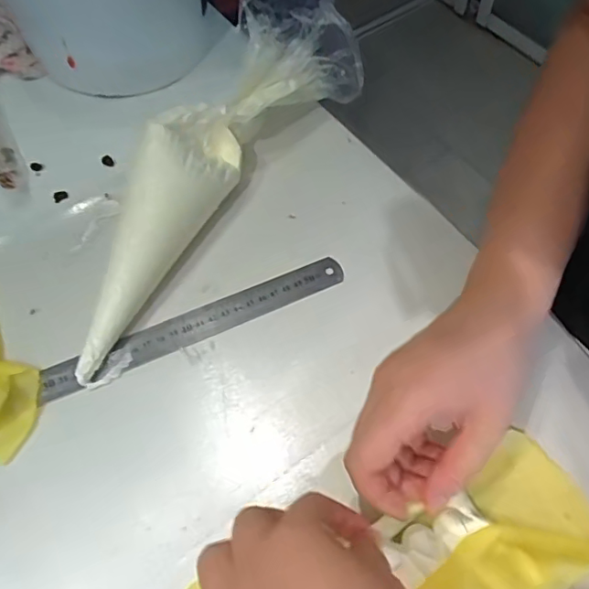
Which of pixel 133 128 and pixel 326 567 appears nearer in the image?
pixel 326 567

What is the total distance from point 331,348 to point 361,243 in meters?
0.097

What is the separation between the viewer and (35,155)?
0.502 meters

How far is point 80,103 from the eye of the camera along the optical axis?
542 millimetres

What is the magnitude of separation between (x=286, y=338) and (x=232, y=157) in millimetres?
164

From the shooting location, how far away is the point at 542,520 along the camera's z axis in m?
0.331

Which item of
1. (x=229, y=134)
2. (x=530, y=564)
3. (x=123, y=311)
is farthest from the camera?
(x=229, y=134)

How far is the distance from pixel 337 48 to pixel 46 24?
24.8 cm

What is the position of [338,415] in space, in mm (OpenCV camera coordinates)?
(32, 83, 373)

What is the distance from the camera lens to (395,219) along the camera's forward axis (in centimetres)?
45.4

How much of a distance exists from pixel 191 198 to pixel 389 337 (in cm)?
18.1

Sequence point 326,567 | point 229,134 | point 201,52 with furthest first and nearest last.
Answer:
point 201,52 > point 229,134 > point 326,567

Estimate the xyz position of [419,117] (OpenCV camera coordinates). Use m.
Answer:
(0.476, -0.662, 2.025)

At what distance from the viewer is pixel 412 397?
0.271 metres

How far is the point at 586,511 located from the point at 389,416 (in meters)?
0.169

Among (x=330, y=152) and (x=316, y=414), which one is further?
(x=330, y=152)

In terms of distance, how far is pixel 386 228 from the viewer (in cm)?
45.1

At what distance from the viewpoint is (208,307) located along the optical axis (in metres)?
0.422

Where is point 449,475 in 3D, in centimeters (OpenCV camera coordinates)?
(8.3, 9.5, 28.2)

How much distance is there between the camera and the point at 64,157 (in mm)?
509

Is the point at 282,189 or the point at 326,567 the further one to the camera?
the point at 282,189

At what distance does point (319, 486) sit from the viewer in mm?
351

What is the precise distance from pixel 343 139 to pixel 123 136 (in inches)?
8.04
